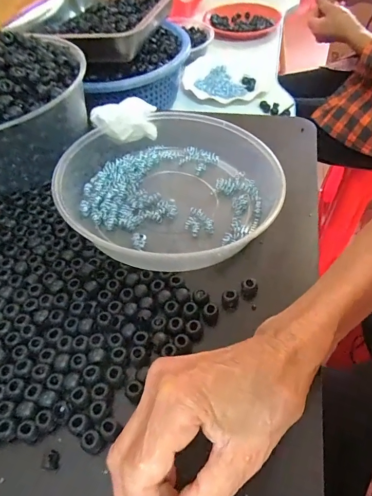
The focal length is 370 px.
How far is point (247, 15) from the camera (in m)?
0.94
